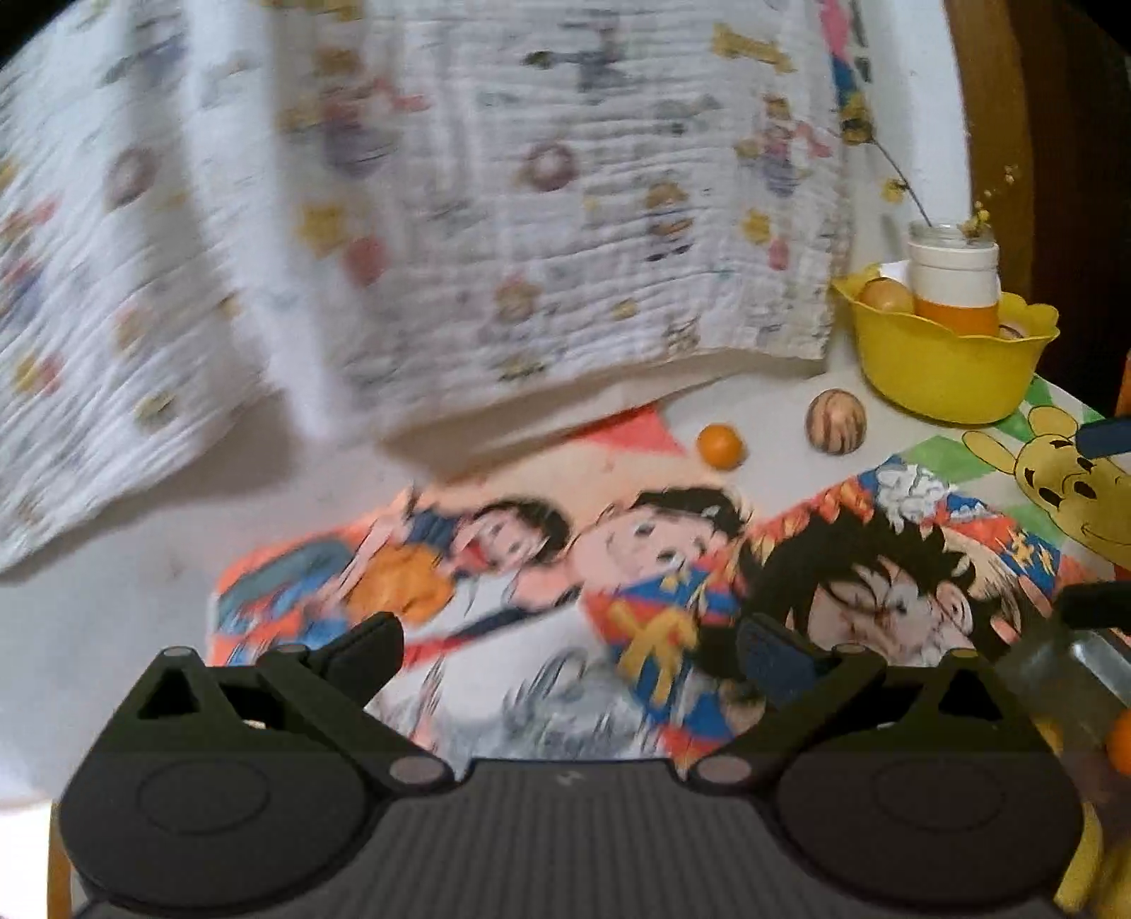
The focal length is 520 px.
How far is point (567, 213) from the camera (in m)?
0.30
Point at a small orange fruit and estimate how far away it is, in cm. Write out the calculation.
Pixel: (720, 445)
Opposite edges: (703, 429), (739, 465)
Apparent span = √((739 − 703)² + (465 − 429)²) = 51 px
Physical span ≈ 3.7 cm
Distance from the camera = focal length × physical span / apparent span = 520 × 3.7 / 51 = 37.7 cm
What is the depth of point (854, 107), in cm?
33.8
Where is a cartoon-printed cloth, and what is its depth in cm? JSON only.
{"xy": [555, 592], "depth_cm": 29.7}
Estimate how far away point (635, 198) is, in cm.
31.2
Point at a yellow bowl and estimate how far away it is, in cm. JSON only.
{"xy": [952, 377], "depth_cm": 31.7}
